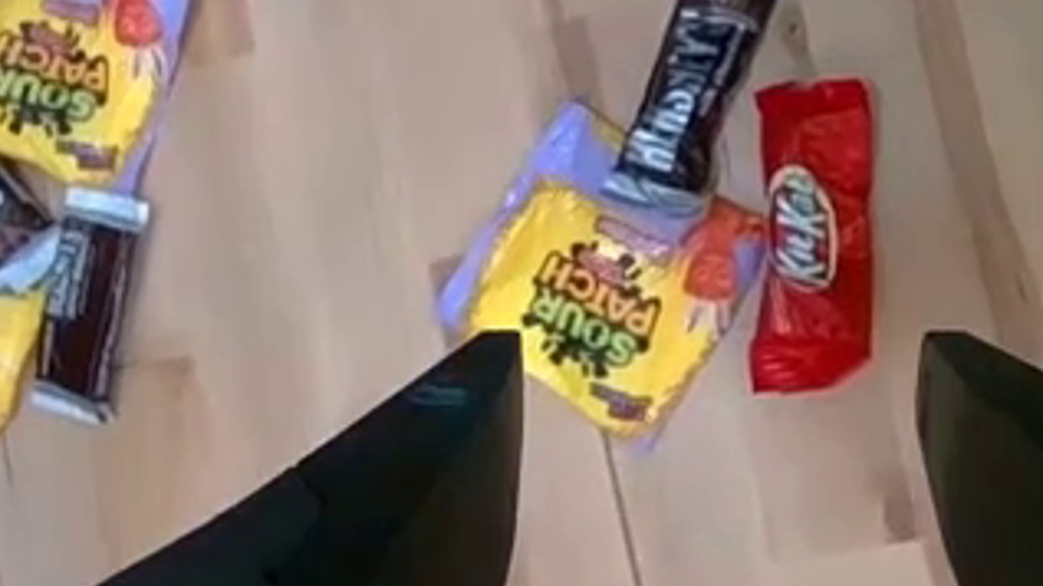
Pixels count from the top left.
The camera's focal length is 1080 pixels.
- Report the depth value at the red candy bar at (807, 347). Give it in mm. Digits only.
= 302
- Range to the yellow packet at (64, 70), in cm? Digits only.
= 35.8
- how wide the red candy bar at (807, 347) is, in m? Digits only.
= 0.029
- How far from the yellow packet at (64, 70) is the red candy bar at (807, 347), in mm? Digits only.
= 262
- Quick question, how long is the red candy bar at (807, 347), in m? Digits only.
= 0.087
